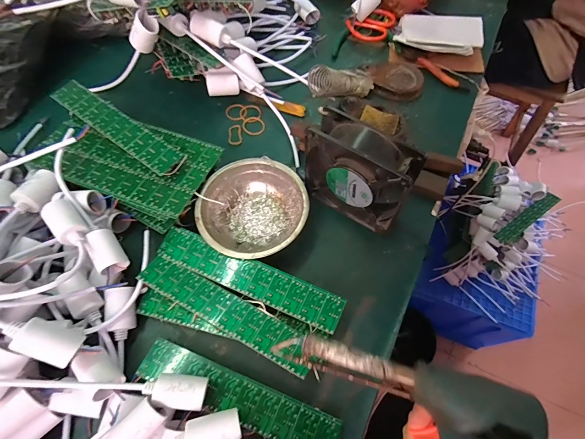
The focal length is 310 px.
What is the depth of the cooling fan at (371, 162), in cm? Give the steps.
Edges: (305, 129), (410, 189)
True size: about 13.9 cm
Size in pixels = sqrt((410 - 305)^2 + (189 - 129)^2) = 121 px
Distance = focal length * true size / size in pixels = 310 * 13.9 / 121 = 35.6 cm
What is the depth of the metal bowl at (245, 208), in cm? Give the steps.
Edges: (194, 208), (309, 208)
True size: about 14.1 cm
Size in pixels = 309 - 194 = 115 px
Distance = focal length * true size / size in pixels = 310 * 14.1 / 115 = 38.0 cm
